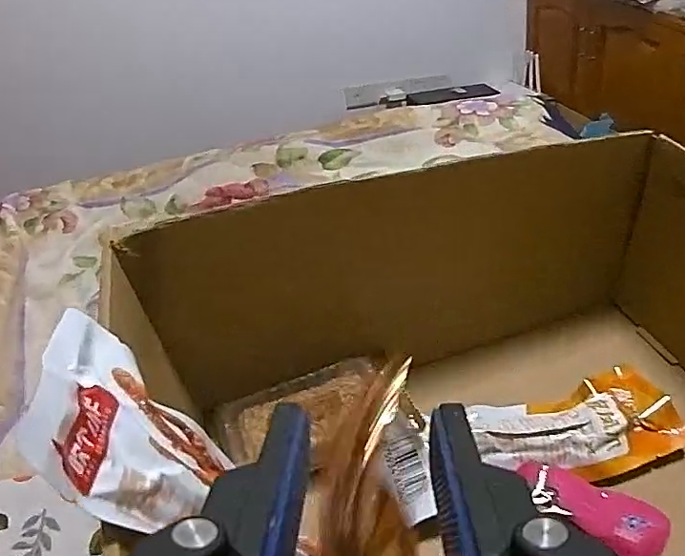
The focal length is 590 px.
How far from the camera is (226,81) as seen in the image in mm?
1881

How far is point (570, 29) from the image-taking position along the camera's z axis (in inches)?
72.30

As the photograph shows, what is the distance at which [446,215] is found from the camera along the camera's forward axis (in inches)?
11.39

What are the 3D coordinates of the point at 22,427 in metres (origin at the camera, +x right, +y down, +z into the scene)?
(-0.075, 0.035, 0.119)

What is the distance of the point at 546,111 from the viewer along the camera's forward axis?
4.461 ft

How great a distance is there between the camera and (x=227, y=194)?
3.689 feet

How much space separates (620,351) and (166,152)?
185.8cm

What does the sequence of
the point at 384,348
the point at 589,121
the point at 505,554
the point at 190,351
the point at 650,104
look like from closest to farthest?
the point at 505,554
the point at 190,351
the point at 384,348
the point at 650,104
the point at 589,121

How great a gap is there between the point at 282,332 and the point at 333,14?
181.9 centimetres

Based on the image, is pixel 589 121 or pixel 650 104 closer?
pixel 650 104

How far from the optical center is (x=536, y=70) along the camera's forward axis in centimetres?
211.9

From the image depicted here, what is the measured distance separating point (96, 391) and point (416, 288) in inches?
7.39

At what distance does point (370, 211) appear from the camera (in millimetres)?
276

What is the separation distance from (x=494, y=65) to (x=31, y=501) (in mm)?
2244

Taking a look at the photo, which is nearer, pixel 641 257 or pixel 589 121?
pixel 641 257

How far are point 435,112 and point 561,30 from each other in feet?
2.98

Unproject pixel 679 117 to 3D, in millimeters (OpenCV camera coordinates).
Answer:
(983, -470, 1468)

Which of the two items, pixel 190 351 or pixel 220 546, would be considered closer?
pixel 220 546

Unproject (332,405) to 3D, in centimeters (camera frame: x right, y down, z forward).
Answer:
(-0.5, 6.4, 28.9)

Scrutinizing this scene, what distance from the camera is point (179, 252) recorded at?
0.26 m

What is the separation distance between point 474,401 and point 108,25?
178.4 centimetres

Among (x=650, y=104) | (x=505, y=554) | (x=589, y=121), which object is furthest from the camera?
(x=589, y=121)

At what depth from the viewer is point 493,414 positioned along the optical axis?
0.955 feet
